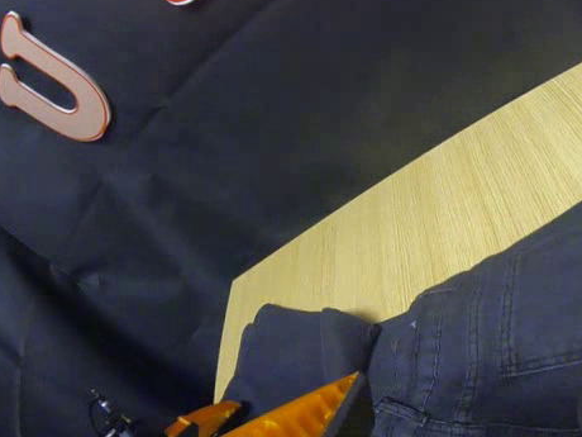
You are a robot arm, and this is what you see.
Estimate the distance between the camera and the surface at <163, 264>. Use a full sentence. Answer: From the viewpoint of this photo, the surface at <163, 264> is 35.9 inches away.
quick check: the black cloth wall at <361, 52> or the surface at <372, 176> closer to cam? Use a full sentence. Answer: Looking at the black cloth wall at <361, 52> and the surface at <372, 176>, the camera sits closer to the black cloth wall at <361, 52>.
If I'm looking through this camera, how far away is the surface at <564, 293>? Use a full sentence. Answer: Relative to the camera, the surface at <564, 293> sits at a depth of 7.8 inches.
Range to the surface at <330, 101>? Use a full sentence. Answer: The z-distance from the camera to the surface at <330, 101> is 19.7 inches.
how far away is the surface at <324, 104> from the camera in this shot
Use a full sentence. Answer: The z-distance from the camera to the surface at <324, 104> is 19.9 inches.
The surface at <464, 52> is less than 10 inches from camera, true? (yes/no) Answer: no
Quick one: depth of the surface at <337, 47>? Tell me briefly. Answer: The depth of the surface at <337, 47> is 17.1 inches.
